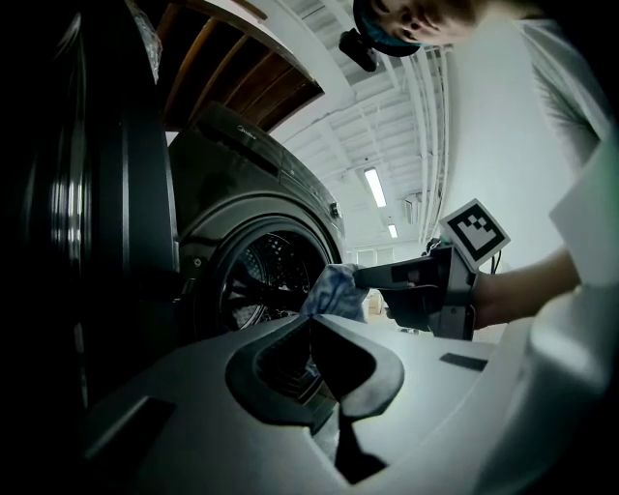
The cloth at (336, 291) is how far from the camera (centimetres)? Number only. 19.6
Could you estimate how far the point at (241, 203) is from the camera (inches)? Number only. 8.7
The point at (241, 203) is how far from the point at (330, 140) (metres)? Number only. 2.052
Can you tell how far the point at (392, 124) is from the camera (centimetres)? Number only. 146.1
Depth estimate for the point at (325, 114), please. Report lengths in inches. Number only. 52.5
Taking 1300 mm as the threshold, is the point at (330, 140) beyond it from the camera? yes
